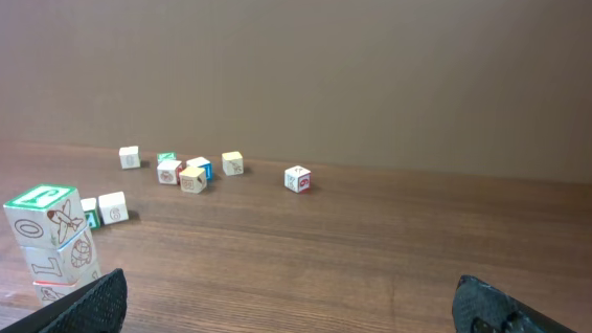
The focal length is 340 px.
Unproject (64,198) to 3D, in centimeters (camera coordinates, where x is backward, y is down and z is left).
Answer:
(-21.6, 2.1, 15.1)

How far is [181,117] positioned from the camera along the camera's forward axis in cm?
64.4

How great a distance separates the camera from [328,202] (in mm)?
513

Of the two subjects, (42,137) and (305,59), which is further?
(42,137)

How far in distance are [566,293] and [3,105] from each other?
97.6 centimetres

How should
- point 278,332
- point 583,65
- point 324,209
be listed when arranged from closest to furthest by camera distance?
point 278,332, point 324,209, point 583,65

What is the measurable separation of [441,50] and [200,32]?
15.75 inches

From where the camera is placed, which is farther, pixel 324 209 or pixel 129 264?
pixel 324 209

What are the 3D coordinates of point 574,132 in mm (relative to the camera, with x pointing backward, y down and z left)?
(-571, -57, -468)

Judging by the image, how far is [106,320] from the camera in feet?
0.28

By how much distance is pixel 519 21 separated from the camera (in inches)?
20.21

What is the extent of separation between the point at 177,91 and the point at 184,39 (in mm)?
95

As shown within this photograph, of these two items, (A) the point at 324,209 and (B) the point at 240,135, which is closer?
(A) the point at 324,209

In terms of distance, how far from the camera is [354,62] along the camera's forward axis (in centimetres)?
56.6

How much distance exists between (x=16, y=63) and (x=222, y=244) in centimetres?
58.0

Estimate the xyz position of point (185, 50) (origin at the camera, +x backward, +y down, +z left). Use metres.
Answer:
(-0.591, -0.203, 0.194)

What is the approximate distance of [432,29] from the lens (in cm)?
53.2

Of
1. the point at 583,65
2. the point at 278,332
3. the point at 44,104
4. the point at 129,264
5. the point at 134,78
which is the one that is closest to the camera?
the point at 278,332

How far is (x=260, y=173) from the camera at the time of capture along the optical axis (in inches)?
23.46

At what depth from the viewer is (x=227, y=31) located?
0.57 m

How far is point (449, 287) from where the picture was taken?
0.36 meters

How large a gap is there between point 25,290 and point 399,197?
48.4cm

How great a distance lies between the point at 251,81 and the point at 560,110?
51.8 centimetres
